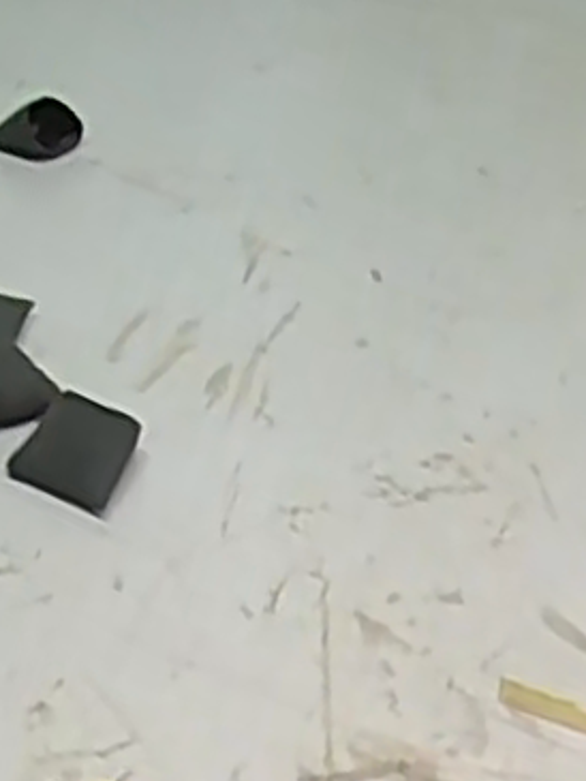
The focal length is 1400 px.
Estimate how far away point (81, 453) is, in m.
0.50
